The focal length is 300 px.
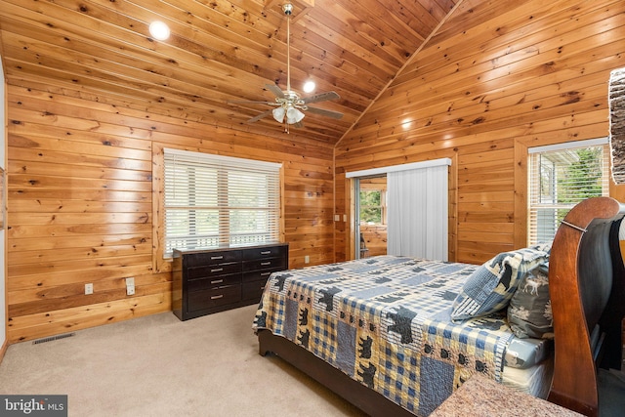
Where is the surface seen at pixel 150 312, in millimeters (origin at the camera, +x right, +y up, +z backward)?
(-2003, -1283, -3736)

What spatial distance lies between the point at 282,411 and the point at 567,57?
13.8 feet

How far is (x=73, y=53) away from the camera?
2.87m

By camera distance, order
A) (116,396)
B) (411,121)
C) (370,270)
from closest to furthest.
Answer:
(116,396) < (370,270) < (411,121)

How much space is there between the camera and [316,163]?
5523mm

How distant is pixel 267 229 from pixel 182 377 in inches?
108

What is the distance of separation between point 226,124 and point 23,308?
121 inches

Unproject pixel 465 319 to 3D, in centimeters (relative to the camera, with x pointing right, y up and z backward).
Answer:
(77, -56, -153)

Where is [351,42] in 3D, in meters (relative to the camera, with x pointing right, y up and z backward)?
(0.48, 2.08, -3.78)

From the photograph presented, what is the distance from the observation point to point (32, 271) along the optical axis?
9.91ft

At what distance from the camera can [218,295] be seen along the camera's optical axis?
3.85 m

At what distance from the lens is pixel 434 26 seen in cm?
406

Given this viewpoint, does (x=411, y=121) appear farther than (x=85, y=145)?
Yes

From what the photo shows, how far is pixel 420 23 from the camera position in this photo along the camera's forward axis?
3914 millimetres

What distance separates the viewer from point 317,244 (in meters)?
5.56

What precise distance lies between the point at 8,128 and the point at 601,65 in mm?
5758

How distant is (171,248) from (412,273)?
9.82 feet

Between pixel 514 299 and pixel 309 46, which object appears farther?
pixel 309 46

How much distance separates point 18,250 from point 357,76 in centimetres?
445

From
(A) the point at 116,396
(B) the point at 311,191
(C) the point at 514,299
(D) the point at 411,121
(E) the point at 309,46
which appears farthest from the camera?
(B) the point at 311,191

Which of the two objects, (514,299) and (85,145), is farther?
(85,145)

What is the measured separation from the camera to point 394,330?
165 cm

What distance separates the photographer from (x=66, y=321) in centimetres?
319
